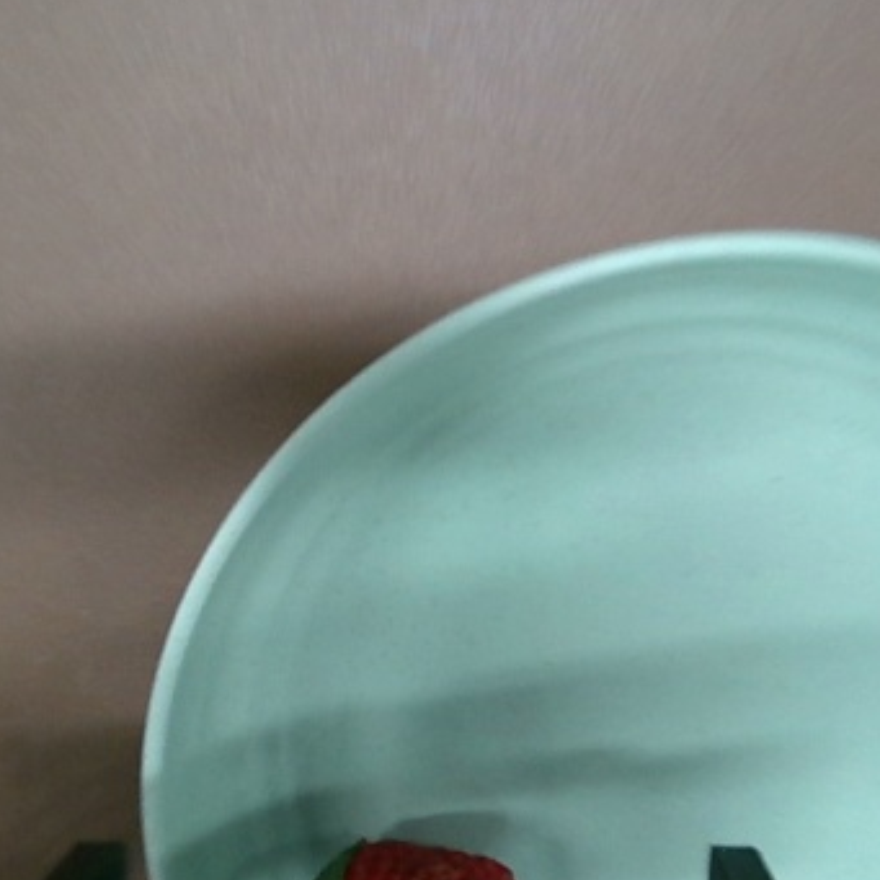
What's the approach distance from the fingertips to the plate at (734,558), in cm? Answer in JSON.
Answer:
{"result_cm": 2.5}
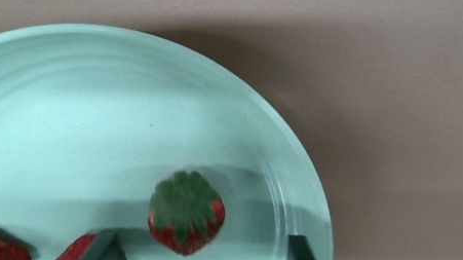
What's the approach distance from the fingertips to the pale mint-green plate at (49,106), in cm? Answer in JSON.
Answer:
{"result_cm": 1.1}
